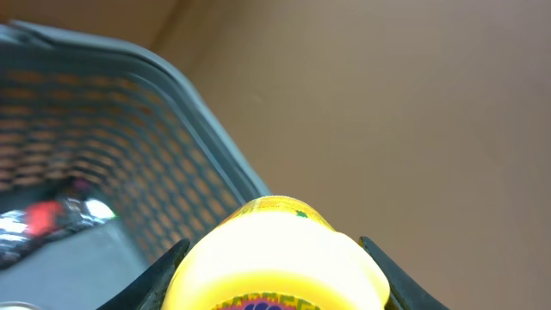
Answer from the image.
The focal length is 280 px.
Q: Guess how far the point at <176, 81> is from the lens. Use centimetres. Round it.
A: 36 cm from the camera.
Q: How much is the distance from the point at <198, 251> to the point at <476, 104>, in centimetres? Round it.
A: Just about 51 cm.
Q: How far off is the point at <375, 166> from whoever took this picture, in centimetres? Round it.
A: Approximately 53 cm.
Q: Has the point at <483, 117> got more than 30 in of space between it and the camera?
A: No.
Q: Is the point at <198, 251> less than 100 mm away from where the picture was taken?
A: Yes.
